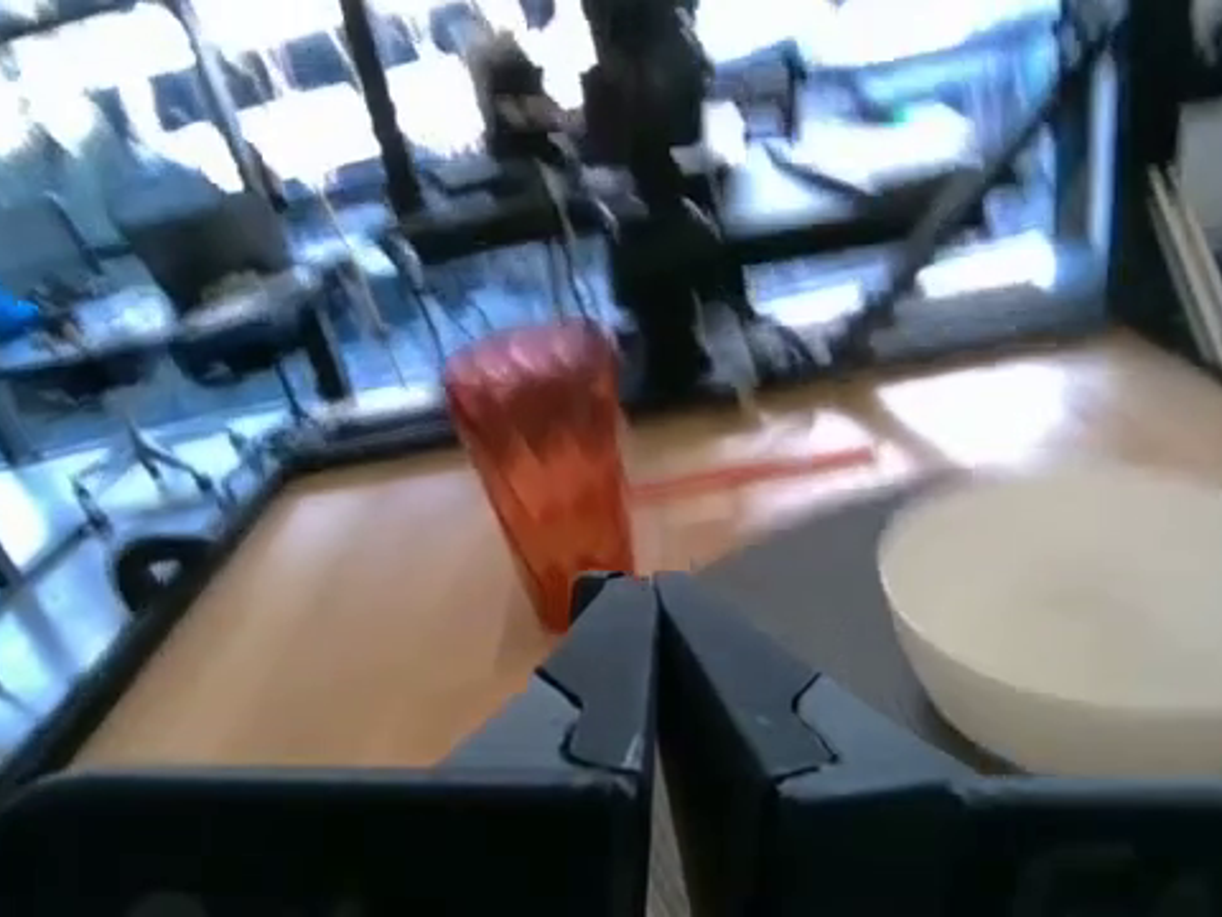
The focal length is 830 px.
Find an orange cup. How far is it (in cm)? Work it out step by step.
Location: (530, 383)
Opposite edges: (490, 500), (620, 442)
Size in the image = √((620 - 490)² + (500 - 442)²) = 142 px
Physical size ≈ 7.7 cm
Depth = focal length × physical size / size in the image = 830 × 7.7 / 142 = 45.0 cm
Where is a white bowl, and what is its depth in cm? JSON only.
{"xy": [1131, 610], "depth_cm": 37.0}
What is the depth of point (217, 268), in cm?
221.6
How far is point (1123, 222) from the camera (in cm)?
62.0
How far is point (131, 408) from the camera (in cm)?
339.1
